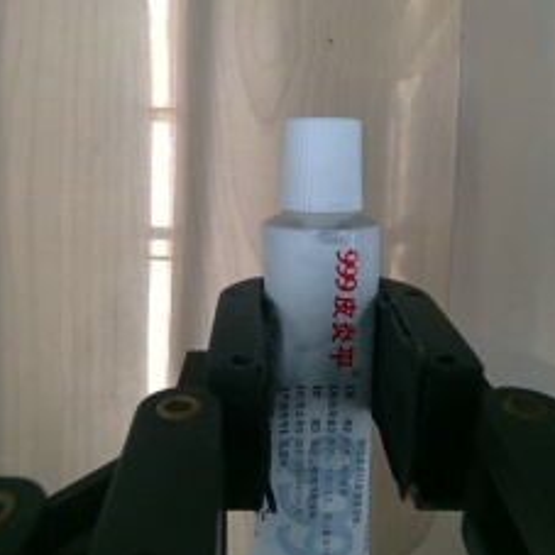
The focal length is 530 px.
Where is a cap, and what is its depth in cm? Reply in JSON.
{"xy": [323, 157], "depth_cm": 8.9}
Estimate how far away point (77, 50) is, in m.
0.18
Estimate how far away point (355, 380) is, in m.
0.09
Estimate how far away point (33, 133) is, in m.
0.18
